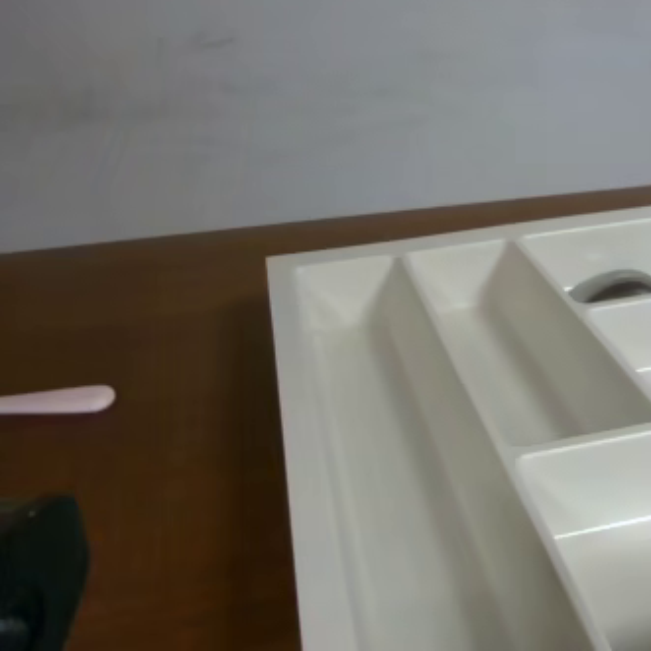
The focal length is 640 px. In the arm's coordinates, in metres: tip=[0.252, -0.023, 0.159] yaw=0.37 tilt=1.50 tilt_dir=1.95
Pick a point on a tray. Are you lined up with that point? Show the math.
Tray: pixel (514, 417)
Where the gripper would land, going straight down: below the picture
Gap right in the picture ≈ 0.061 m
Gap up in the picture ≈ 0.216 m
Picture right, in the arm's axes = (cos(yaw), sin(yaw)) = (cos(0.37), sin(0.37)) = (0.932, 0.362)
Picture up, in the arm's axes = (-sin(yaw), cos(yaw)) = (-0.362, 0.932)
Move = gap right × picture right + gap up × picture up = 0.061 × (0.932, 0.362) + 0.216 × (-0.362, 0.932) = (-0.021, 0.223) m
Goal = tip + move = (0.252, -0.023) + (-0.021, 0.223) = (0.231, 0.200) m
Length of the move = √((-0.021)² + 0.223²) = 0.224 m
Lined up (within 0.02 m)? 0.224 ≥ 0.02, so no
